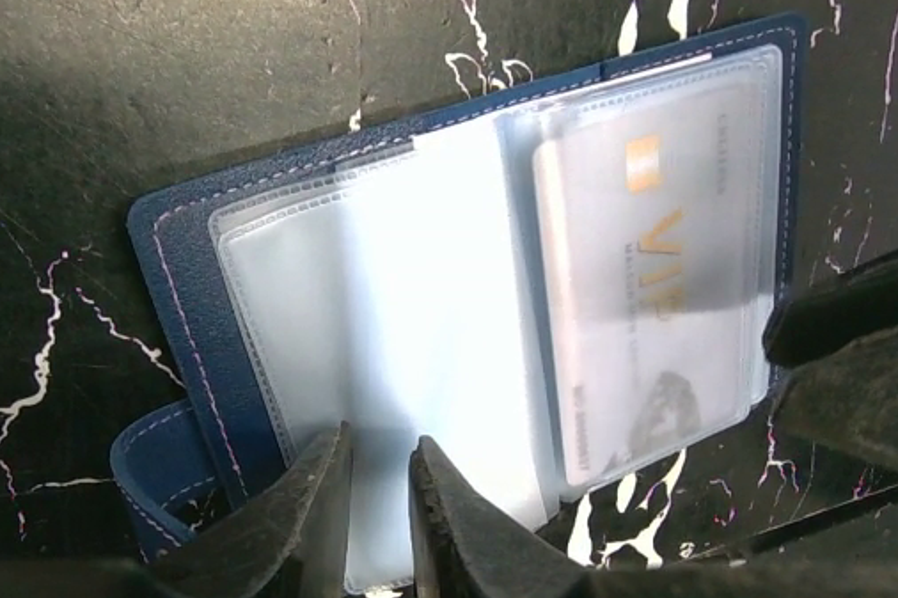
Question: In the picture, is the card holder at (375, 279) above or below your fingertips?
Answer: Above

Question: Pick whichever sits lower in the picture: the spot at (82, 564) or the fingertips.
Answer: The spot at (82, 564)

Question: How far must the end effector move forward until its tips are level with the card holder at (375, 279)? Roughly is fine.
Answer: Approx. 2 centimeters

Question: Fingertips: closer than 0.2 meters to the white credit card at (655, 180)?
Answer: Yep

